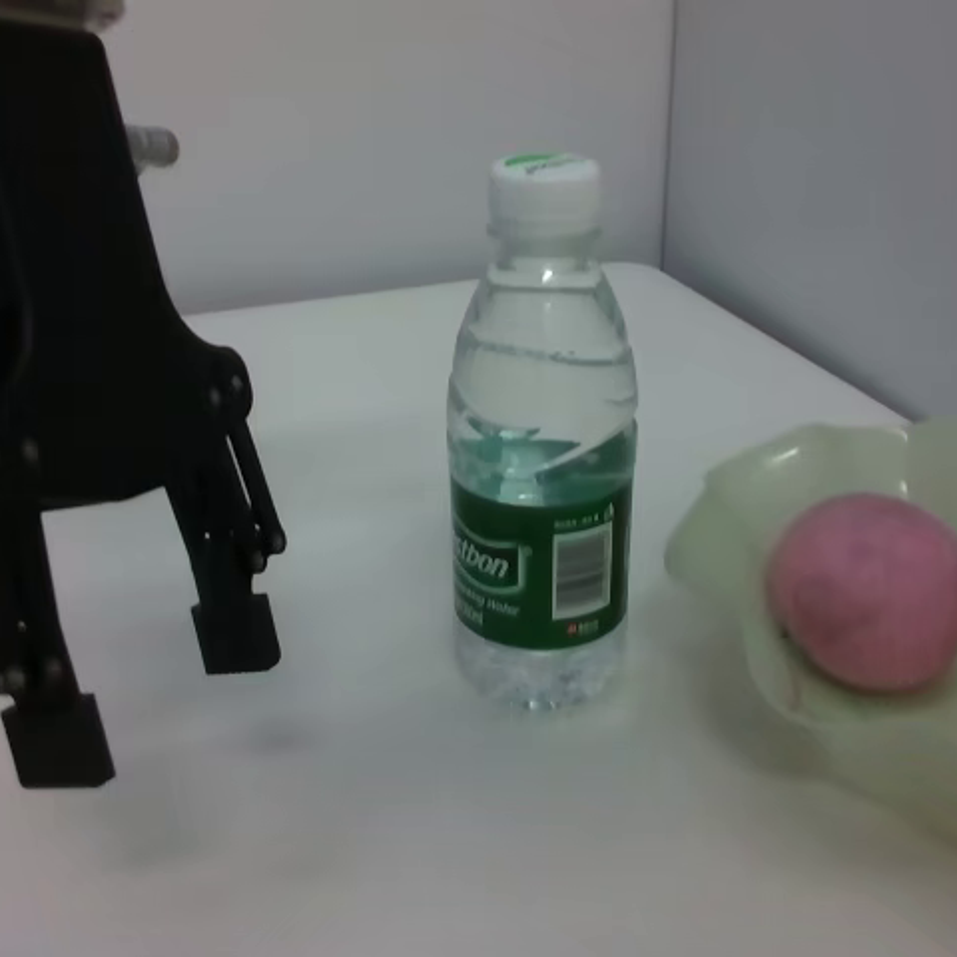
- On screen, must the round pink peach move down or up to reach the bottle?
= up
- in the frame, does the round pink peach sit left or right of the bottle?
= right
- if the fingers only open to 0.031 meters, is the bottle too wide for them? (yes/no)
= yes
